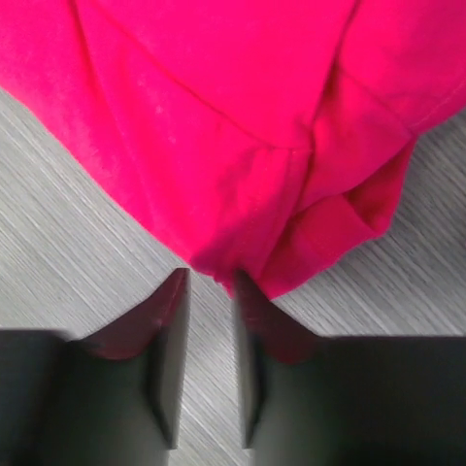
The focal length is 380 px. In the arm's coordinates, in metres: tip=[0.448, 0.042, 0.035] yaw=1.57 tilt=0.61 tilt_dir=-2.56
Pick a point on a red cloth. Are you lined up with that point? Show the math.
Red cloth: pixel (251, 126)
Spot straight below the gripper: (208, 278)
Offset right in the image ≈ 0.013 m
Offset up in the image ≈ 0.058 m
Image right, in the arm's axes = (cos(yaw), sin(yaw)) = (cos(1.57), sin(1.57)) = (0.001, 1.000)
Image up, in the arm's axes = (-sin(yaw), cos(yaw)) = (-1.000, 0.001)
Move = offset right · image right + offset up · image up = 0.013 · (0.001, 1.000) + 0.058 · (-1.000, 0.001) = (-0.058, 0.013) m
Target = tip + move = (0.448, 0.042) + (-0.058, 0.013) = (0.390, 0.055) m
Length of the move = √((-0.058)² + 0.013²) = 0.059 m
Lined up (within 0.02 m)? 0.059 ≥ 0.02, so no
